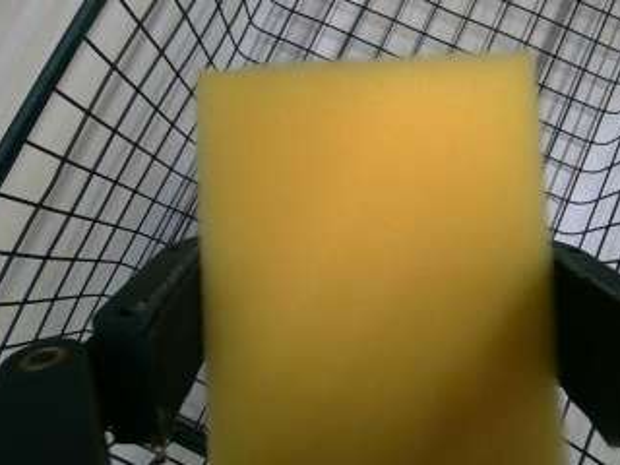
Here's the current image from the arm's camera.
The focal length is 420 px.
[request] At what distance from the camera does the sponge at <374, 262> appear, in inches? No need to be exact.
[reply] 3
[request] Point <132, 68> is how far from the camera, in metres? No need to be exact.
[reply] 0.17
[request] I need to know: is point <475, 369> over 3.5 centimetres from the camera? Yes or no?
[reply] yes
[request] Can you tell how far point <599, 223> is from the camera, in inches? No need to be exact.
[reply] 6
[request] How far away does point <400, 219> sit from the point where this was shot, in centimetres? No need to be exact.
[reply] 8
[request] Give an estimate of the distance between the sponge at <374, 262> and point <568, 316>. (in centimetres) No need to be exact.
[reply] 4
